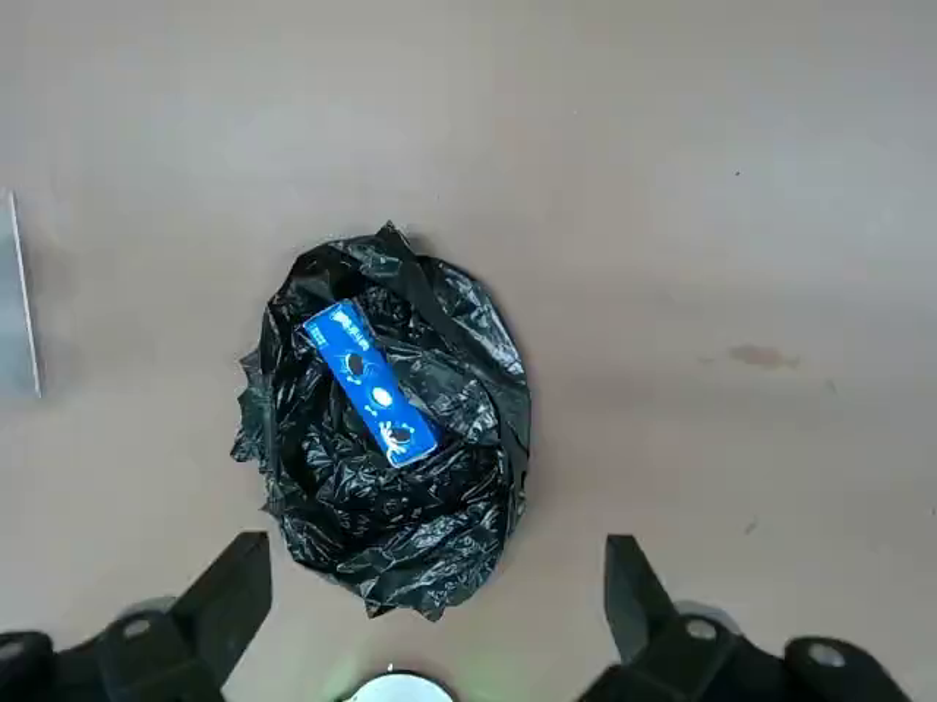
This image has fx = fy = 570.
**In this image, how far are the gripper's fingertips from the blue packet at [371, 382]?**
0.419 meters

